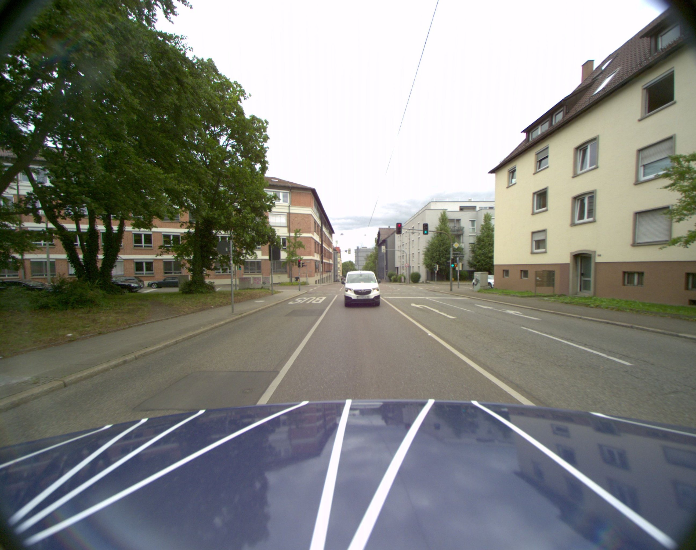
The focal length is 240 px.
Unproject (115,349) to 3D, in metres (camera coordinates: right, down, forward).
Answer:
(-5.24, 1.61, 5.48)

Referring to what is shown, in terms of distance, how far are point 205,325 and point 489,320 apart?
10.2 m

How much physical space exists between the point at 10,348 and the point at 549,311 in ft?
55.7

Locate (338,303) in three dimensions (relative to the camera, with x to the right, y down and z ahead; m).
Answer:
(-0.65, 1.54, 14.73)

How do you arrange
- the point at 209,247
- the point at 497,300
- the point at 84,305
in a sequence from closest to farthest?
the point at 84,305
the point at 497,300
the point at 209,247

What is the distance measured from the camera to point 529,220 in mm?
18556

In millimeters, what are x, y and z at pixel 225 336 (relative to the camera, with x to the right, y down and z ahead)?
(-3693, 1743, 7264)

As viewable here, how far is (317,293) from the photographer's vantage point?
2279 cm

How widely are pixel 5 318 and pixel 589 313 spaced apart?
20.4 m

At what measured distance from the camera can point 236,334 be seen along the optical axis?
744cm

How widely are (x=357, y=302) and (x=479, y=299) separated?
9.39 m

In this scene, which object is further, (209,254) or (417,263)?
(417,263)

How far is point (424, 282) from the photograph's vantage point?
43668mm

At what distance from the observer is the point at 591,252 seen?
44.9ft

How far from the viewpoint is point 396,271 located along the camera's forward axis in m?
65.7

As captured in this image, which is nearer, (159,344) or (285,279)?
(159,344)

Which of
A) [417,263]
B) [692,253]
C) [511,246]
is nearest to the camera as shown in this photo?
[692,253]

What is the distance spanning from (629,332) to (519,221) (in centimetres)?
1476

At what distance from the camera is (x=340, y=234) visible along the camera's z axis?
1285 inches

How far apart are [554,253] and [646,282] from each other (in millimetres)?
5362

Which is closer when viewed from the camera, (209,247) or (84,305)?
(84,305)

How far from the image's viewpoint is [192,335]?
6.87 m

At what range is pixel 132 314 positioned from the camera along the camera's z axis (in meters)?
8.84
